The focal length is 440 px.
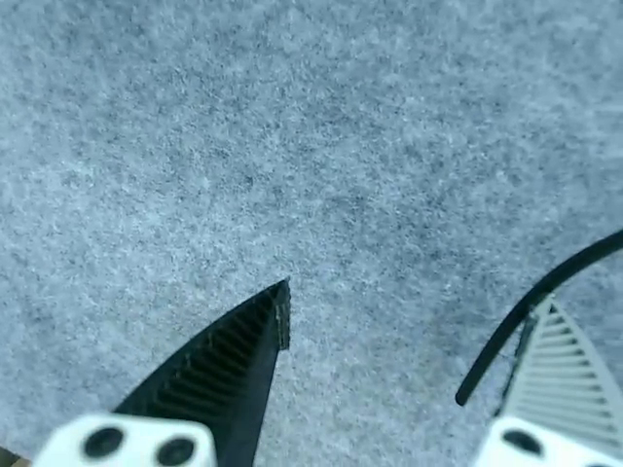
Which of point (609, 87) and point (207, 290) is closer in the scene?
point (609, 87)

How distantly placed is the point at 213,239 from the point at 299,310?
38mm

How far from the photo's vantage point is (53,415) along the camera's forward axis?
0.628ft

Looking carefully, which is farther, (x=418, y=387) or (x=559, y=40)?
(x=418, y=387)

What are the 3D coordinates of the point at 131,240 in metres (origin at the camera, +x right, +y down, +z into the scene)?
(-0.063, 0.002, 0.157)

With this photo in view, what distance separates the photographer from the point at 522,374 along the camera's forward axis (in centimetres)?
9.3

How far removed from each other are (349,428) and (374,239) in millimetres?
73

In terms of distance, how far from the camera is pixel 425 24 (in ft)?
0.39

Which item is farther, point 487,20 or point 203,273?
point 203,273

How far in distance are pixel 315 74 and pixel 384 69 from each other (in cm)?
2.0

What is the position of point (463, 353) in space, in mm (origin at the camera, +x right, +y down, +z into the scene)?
(50, 38, 142)

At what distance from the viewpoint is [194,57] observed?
13.3 cm

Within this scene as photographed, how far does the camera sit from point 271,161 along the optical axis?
13.8cm

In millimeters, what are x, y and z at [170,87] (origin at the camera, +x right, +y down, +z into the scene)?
(-43, -46, 137)

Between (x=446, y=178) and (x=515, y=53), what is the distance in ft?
0.12

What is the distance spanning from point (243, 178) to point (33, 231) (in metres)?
0.09

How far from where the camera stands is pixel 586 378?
9.1cm

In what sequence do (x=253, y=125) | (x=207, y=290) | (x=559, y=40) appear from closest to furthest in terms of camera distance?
(x=559, y=40)
(x=253, y=125)
(x=207, y=290)

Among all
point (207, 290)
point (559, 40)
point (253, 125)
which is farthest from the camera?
point (207, 290)

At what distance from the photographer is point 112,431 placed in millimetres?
74

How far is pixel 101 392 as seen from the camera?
18.1cm

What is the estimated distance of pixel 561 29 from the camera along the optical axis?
4.36 inches

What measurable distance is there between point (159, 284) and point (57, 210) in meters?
0.04
